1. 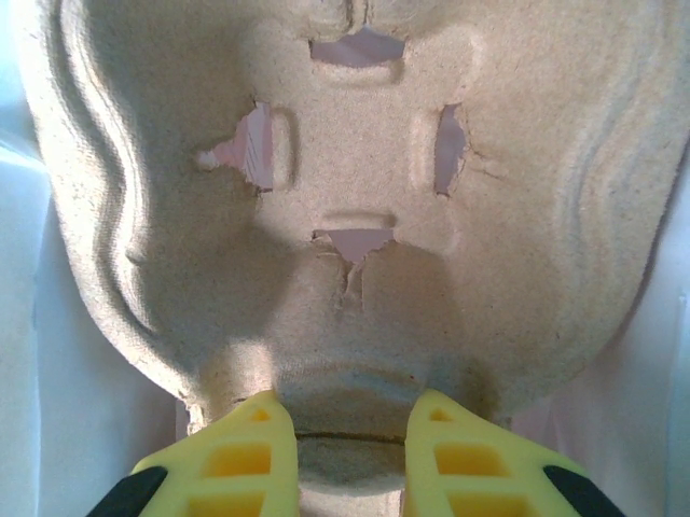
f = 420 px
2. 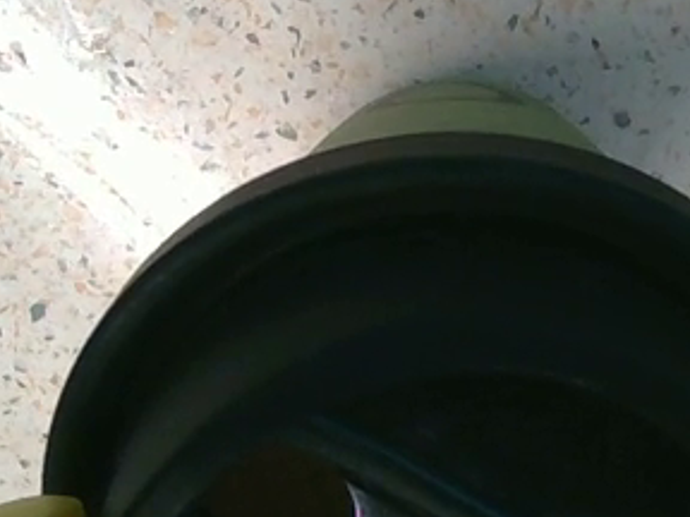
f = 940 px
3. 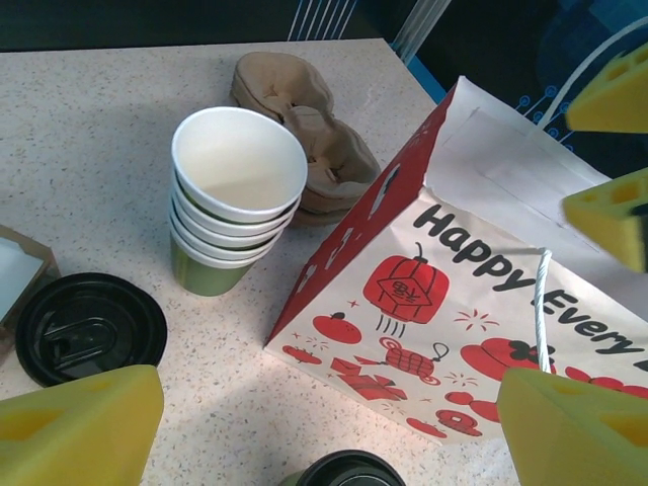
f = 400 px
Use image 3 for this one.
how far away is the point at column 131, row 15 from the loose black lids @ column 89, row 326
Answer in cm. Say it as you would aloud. Thirty-nine centimetres.
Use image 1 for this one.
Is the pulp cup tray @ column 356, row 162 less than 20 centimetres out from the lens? Yes.
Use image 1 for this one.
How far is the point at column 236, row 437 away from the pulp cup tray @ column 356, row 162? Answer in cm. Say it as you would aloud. Six centimetres.
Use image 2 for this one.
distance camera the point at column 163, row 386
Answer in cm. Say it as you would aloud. Nine centimetres.
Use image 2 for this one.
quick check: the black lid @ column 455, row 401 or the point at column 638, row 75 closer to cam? The black lid @ column 455, row 401.
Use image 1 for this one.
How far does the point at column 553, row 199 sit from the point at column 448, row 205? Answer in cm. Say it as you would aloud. Three centimetres.
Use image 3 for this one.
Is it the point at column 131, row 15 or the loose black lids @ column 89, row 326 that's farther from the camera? The point at column 131, row 15.
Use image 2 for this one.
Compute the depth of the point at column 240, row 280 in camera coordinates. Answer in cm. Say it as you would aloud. Nine centimetres.
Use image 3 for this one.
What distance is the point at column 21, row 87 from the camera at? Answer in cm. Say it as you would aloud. Forty-one centimetres.
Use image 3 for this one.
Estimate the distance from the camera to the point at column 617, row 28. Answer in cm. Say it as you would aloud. Fifty-five centimetres.
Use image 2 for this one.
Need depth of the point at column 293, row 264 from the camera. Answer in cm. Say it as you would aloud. Nine centimetres.
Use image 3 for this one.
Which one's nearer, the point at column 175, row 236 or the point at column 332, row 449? The point at column 175, row 236.
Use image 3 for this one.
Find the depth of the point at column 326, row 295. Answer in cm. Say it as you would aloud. Twenty-seven centimetres.
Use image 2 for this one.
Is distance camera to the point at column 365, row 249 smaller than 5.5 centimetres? No.
